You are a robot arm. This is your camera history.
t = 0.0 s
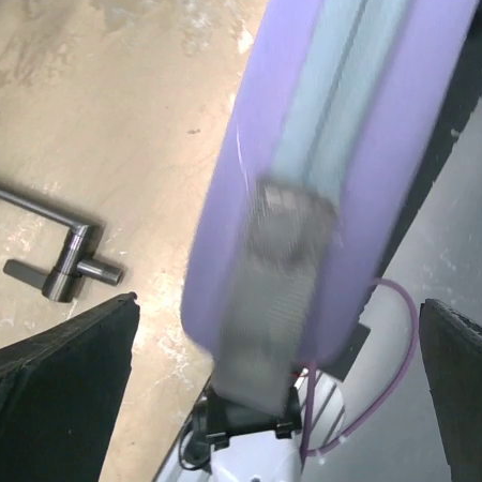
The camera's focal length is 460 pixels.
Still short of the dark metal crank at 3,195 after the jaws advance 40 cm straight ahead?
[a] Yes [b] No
[b] No
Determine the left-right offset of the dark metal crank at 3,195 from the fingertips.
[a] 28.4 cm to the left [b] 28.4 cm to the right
[a] 28.4 cm to the left
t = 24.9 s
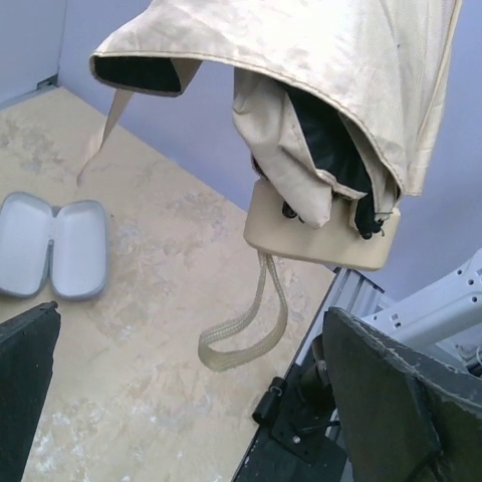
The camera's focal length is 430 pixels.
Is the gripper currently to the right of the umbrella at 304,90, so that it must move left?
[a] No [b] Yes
[a] No
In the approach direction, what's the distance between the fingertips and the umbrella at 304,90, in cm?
1.5 cm
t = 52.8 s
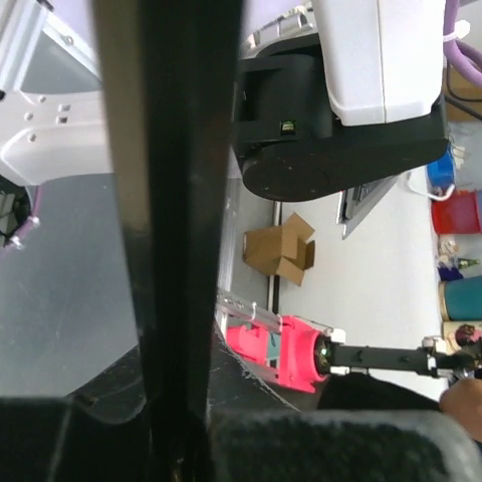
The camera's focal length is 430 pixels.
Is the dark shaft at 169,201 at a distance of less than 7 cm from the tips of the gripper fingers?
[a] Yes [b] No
[b] No
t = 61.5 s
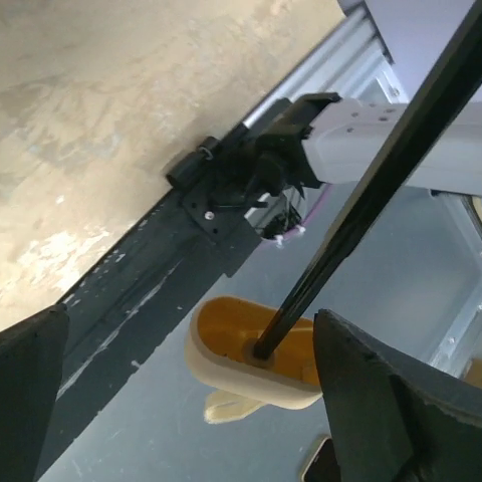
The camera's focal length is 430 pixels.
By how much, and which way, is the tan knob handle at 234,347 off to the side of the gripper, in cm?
1.5 cm to the right
